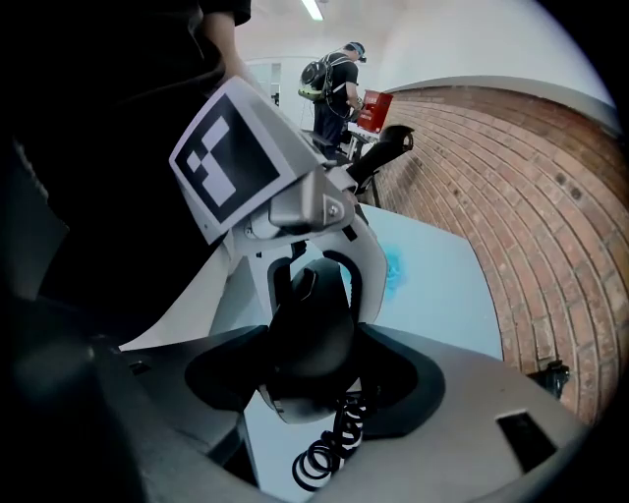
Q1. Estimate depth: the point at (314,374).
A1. Roughly 2.0 inches.

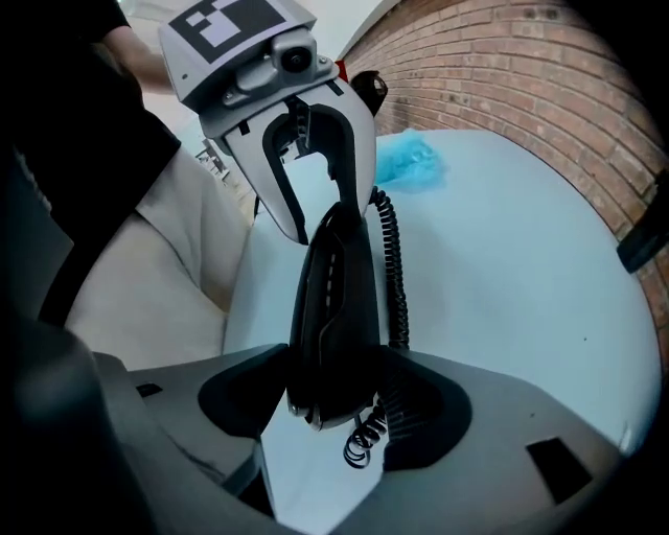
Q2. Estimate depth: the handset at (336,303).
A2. Roughly 3.9 inches.

